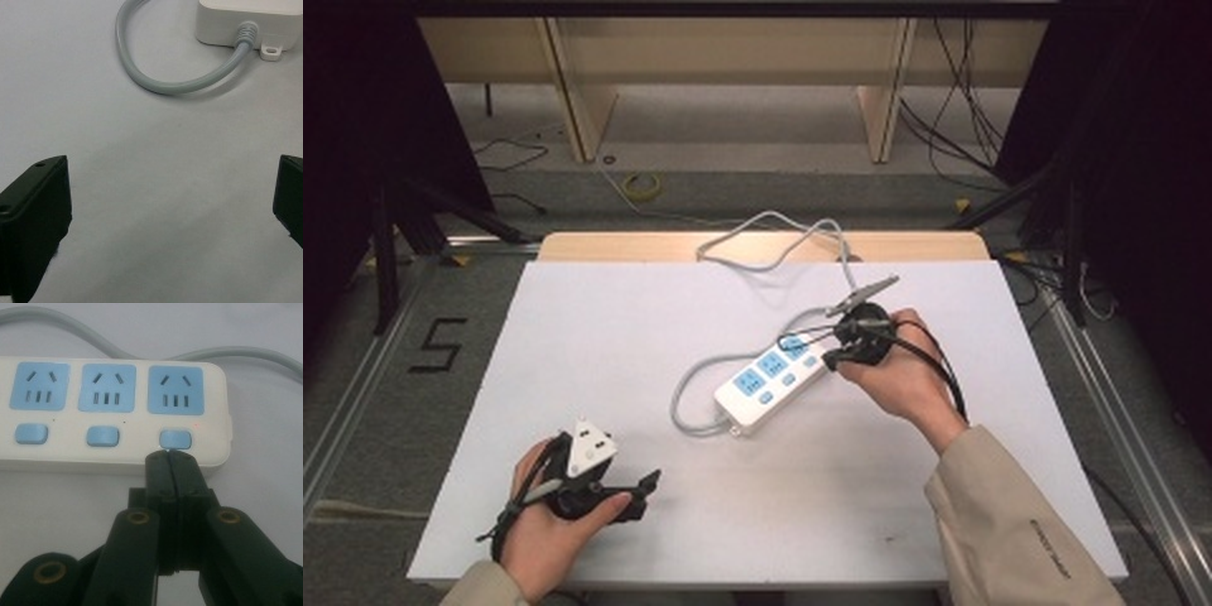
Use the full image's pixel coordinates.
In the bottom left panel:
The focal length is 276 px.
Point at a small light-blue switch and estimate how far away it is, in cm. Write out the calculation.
Pixel: (174, 438)
Endpoints: (159, 438), (190, 440)
Size in pixels = √((190 - 159)² + (440 - 438)²) = 31 px
True size ≈ 1.9 cm
Distance from the camera = focal length · true size / size in pixels = 276 · 1.9 / 31 = 16.9 cm
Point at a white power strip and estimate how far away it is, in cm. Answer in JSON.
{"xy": [91, 417], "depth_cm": 16.6}
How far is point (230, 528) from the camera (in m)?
0.07
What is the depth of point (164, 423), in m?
0.17
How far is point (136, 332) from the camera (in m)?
0.22
